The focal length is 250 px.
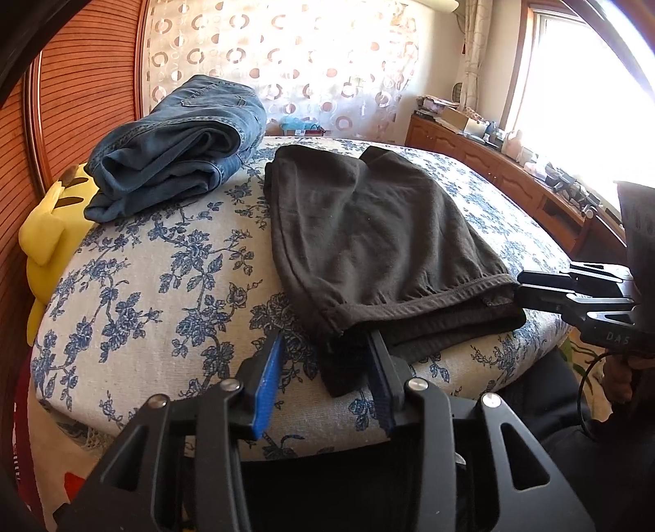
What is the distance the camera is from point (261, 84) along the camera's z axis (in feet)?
5.010

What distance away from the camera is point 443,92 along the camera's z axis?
1.780 m

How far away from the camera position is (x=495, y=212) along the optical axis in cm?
33.2

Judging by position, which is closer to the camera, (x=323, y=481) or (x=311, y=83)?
(x=323, y=481)

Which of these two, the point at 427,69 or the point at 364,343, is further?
the point at 427,69

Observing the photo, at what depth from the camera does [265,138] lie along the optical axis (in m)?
0.415

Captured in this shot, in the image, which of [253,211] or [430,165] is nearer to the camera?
[253,211]

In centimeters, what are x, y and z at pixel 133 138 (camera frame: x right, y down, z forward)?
(-17.6, -12.2, 15.4)

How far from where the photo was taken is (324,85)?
1643mm

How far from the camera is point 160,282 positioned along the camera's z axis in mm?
149

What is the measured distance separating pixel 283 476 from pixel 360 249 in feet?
0.530

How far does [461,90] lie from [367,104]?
88.5 cm

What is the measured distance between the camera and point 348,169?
24.9 centimetres

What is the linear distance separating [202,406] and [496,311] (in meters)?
0.185

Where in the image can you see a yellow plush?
(49,228)

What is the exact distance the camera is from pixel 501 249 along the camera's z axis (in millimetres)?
248

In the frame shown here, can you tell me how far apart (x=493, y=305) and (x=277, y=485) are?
0.188 metres

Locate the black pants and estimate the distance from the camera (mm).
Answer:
(368, 228), 199 mm

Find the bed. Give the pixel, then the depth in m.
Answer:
(163,286), 0.147 m

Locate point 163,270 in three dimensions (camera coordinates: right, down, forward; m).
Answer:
(-0.119, -0.001, 0.157)
